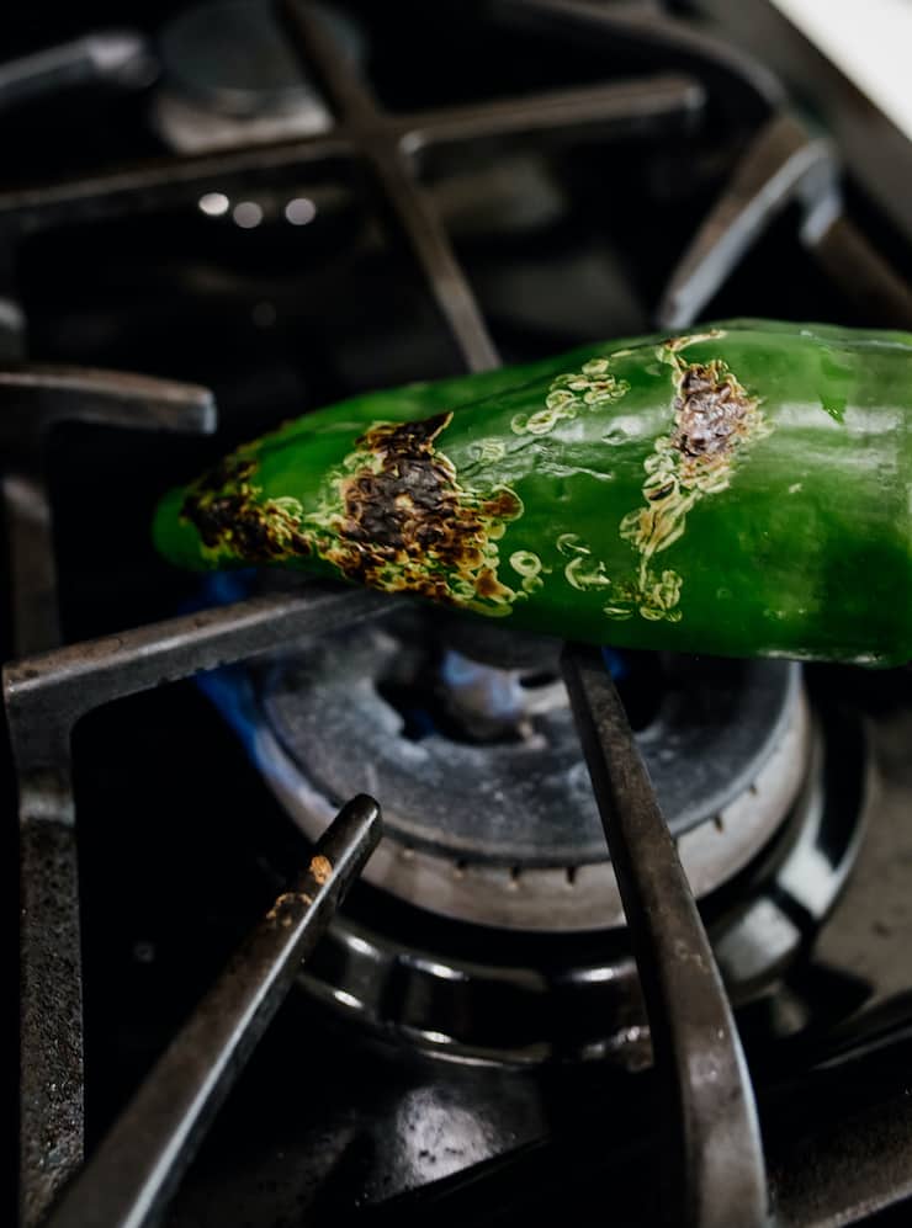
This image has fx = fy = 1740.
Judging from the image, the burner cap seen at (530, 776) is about 94 millimeters long.
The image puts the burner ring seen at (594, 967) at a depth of 293 millimeters.
